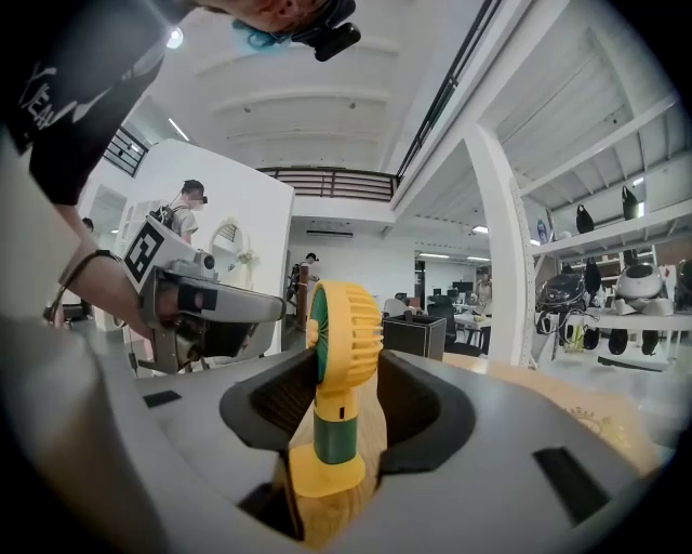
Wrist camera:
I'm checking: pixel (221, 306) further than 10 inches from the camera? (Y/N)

N

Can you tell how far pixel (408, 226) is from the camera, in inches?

156.1 inches

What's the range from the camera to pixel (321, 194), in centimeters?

343.4 centimeters

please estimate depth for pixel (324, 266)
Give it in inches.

166.7 inches

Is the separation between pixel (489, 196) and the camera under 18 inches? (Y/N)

N

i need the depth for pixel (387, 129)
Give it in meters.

3.741 meters

